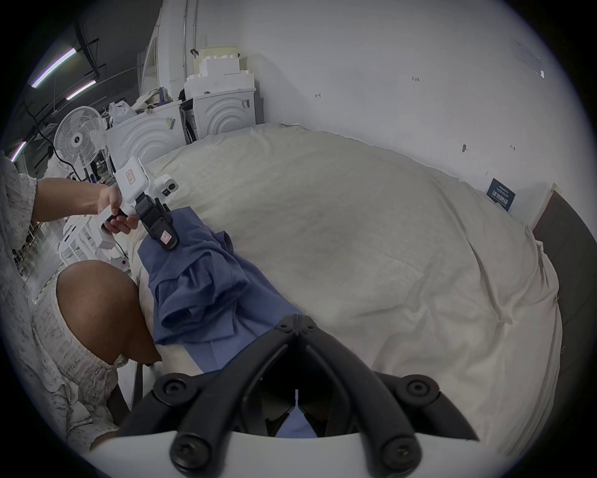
How far does point 347,144 sit from point 432,210? (in cm)
roughly 56.9 cm
Say the depth of point 358,198. (in cm)
roughly 40.0 cm
Is point 432,210 less than 20 cm away from where the picture was taken? Write 1 for yes and 0 for no.
0
please estimate depth for point 347,144
(in cm)
roughly 77.1 cm
Does point 345,367 fall at a range of less than 2 cm from the camera? Write 1 for yes and 0 for no.
0
